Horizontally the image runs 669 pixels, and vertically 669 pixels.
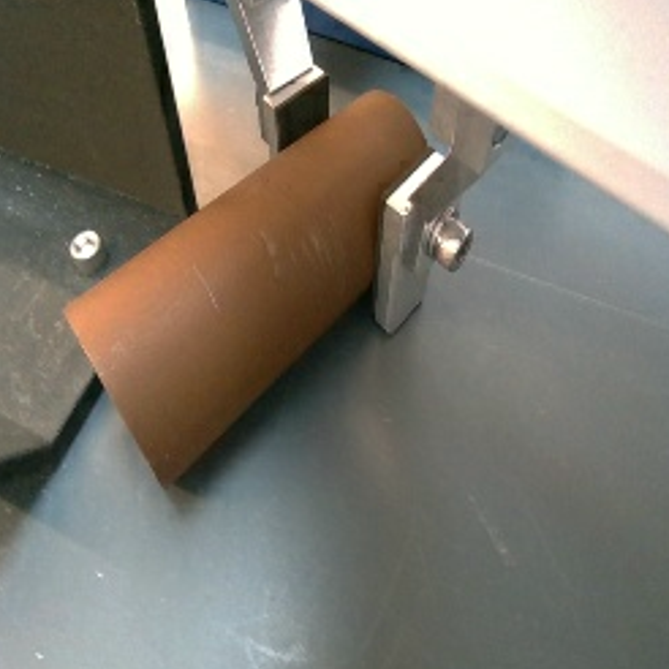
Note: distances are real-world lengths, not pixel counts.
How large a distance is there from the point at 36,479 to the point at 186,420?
0.171 ft

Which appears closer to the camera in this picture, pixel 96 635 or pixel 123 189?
pixel 96 635

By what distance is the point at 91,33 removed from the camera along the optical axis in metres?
0.12

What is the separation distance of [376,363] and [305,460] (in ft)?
0.11

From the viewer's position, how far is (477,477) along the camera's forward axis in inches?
4.61

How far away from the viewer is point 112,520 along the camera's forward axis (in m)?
0.11

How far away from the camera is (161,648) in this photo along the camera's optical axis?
9.6 centimetres

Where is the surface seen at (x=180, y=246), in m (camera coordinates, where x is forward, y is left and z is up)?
(0.099, 0.036, 0.016)

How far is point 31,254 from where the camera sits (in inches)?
5.50

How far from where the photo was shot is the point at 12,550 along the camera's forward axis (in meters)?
0.10

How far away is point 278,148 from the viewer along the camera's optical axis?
0.13 metres

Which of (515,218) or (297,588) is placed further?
(515,218)

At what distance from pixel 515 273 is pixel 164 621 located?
136 mm

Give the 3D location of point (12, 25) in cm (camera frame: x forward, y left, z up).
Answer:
(12.5, 9.7, 7.0)

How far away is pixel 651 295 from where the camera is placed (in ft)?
0.49

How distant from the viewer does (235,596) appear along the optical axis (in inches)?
3.99

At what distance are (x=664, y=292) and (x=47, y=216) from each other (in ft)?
0.72

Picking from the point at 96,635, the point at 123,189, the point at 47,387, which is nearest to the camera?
the point at 96,635

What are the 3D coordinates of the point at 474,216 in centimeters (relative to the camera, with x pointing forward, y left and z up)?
(16.6, -5.4, 3.5)

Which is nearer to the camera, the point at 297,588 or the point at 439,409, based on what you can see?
the point at 297,588

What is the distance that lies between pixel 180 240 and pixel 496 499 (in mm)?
96

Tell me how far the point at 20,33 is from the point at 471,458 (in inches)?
6.45

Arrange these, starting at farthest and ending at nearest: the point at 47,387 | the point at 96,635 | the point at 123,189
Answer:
the point at 123,189 → the point at 47,387 → the point at 96,635
